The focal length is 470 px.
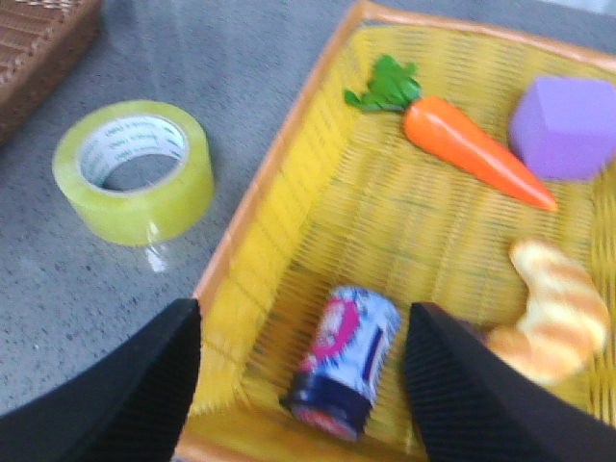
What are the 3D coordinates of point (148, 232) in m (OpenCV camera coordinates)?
(-0.116, 0.009, 0.354)

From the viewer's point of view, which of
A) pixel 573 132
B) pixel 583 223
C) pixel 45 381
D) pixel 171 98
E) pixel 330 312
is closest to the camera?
pixel 330 312

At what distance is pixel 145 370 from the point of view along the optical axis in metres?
0.080

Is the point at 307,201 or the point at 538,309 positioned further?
the point at 307,201

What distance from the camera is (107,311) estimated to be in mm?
338

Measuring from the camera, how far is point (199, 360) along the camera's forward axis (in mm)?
113

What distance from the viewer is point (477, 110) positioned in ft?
1.430

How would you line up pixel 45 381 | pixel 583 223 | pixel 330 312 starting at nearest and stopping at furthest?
pixel 330 312, pixel 45 381, pixel 583 223

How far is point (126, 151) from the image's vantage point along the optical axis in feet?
1.313

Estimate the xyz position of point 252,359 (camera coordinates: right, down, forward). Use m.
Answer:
(-0.033, 0.090, 0.305)

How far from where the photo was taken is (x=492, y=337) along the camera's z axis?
0.303m

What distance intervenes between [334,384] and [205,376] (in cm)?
7.1

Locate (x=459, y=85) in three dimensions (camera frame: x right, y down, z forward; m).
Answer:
(0.141, -0.122, 0.433)

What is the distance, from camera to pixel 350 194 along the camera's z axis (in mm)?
386

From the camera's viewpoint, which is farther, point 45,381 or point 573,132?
point 573,132

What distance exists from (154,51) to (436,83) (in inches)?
10.82

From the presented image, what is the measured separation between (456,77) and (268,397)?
0.318 meters

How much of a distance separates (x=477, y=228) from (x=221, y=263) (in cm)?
21.2

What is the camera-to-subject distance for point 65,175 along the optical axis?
34.2 centimetres

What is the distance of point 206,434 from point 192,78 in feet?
1.105

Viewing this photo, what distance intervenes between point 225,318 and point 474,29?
1.049 feet

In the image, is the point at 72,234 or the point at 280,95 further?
the point at 280,95

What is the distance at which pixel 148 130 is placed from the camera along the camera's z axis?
0.388m
